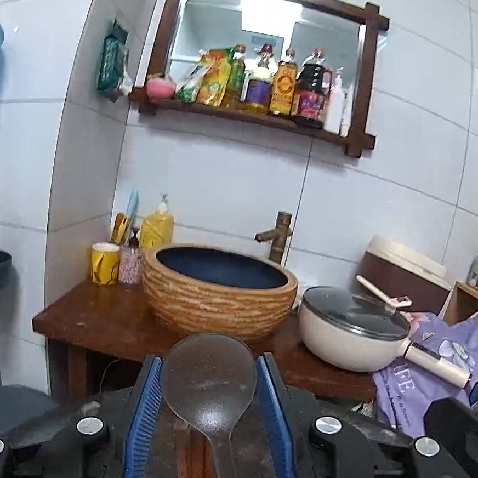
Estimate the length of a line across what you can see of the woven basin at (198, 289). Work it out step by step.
Actual size ≈ 34.4 cm
Edge pixels: (142, 283), (294, 300)
Size in the image = √((294 − 142)² + (300 − 283)²) = 153 px
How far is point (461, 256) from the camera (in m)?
1.014
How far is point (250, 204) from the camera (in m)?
1.038
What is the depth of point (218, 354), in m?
0.120
